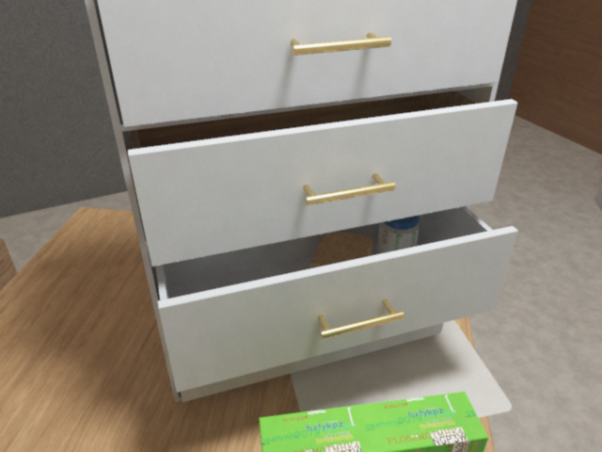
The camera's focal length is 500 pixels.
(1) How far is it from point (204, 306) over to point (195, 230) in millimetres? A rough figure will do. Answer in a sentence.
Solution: My estimate is 89 millimetres.
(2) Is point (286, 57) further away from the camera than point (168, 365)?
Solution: no
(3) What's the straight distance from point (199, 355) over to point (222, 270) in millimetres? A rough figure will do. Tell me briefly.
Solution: roughly 226 millimetres
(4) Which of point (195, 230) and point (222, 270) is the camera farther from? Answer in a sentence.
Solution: Point (222, 270) is the farther one.
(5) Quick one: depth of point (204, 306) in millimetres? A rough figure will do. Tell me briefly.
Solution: 570 millimetres, roughly.
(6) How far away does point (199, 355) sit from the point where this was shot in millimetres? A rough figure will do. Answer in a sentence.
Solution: The depth is 610 millimetres.
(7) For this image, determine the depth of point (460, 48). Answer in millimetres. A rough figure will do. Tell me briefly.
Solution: 617 millimetres from the camera.
